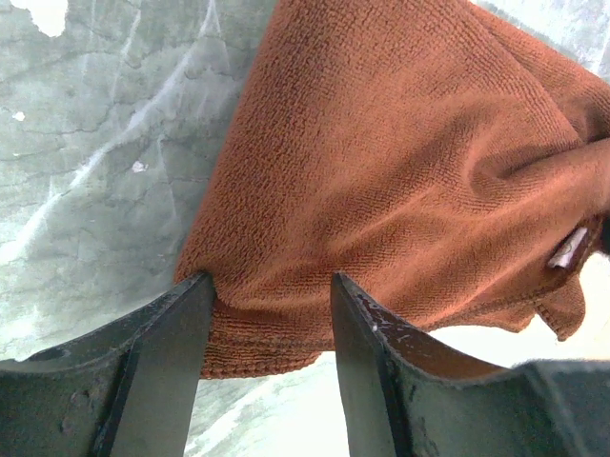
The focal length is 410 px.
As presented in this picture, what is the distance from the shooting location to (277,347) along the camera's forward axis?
170 millimetres

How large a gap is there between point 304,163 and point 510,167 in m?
0.114

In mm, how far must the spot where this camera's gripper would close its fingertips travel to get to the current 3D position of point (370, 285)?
57

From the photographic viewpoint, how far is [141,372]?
0.246ft

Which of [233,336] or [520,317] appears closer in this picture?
[233,336]

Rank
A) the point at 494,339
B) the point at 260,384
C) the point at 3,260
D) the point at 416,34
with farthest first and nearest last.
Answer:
the point at 494,339
the point at 260,384
the point at 416,34
the point at 3,260

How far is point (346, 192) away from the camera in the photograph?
16.2 cm

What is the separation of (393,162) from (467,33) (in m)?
0.053

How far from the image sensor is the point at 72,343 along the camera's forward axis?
0.264 ft

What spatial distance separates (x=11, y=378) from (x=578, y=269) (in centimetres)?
29.3

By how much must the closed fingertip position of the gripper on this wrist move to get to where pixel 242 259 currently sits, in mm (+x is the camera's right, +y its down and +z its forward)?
(-9, -7, -2)

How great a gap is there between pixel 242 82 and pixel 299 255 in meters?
0.067

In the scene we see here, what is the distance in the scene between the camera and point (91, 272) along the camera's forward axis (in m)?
0.129

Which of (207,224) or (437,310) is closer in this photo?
(207,224)

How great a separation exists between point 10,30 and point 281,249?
0.332 ft

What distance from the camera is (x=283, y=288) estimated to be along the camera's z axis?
0.161 meters

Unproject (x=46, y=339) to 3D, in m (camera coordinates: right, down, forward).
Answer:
(-0.086, 0.037, 0.131)

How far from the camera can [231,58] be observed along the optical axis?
0.123 meters

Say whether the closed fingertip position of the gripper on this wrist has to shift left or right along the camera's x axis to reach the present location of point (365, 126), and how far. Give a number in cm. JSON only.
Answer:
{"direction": "right", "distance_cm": 3.5}

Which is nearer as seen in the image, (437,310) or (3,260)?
(3,260)

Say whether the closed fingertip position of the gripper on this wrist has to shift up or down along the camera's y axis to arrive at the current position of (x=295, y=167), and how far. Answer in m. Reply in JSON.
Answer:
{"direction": "up", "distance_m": 0.040}

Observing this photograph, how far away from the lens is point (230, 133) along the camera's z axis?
132 mm

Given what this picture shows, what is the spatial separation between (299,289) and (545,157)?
0.474ft

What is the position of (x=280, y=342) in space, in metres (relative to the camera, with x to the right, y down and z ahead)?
(-0.010, 0.047, 0.169)

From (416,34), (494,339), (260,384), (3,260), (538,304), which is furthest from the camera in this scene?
(494,339)

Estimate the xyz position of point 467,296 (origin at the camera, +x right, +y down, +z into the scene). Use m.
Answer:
(0.083, 0.035, 0.214)

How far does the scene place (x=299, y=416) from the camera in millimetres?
229
